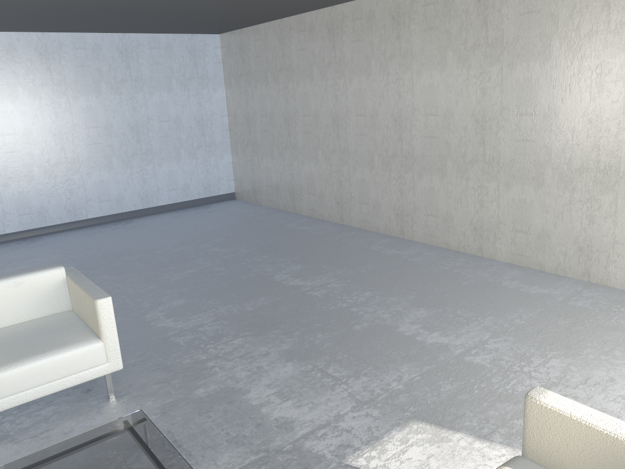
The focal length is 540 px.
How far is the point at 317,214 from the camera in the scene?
277 inches

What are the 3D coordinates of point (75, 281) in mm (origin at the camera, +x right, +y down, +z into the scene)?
(-1416, 282, 3231)

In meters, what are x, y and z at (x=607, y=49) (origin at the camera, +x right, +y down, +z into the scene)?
(2.11, -1.32, 3.87)

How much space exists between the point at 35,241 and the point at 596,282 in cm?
623

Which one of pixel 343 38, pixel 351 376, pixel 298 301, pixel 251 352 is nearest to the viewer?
pixel 351 376

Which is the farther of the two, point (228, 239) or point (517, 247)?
point (228, 239)

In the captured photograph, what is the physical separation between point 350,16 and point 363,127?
3.89ft

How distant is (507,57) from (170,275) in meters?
3.56

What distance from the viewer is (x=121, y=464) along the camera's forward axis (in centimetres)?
220

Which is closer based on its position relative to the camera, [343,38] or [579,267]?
[579,267]

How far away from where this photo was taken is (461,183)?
16.8ft

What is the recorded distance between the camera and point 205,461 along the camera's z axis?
2.48 m

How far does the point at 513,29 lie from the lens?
4.40 m

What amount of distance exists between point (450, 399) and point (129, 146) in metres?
6.08

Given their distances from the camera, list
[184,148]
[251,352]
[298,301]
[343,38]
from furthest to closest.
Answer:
[184,148]
[343,38]
[298,301]
[251,352]

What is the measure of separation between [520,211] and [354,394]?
2.57 meters

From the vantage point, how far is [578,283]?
170 inches

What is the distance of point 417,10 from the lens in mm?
5114

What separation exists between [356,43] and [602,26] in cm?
261

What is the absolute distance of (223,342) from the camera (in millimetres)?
3666

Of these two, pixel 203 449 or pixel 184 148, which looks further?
pixel 184 148

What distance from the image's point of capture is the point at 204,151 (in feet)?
27.0

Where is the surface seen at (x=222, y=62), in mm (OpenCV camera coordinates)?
(-1355, -2587, 8149)
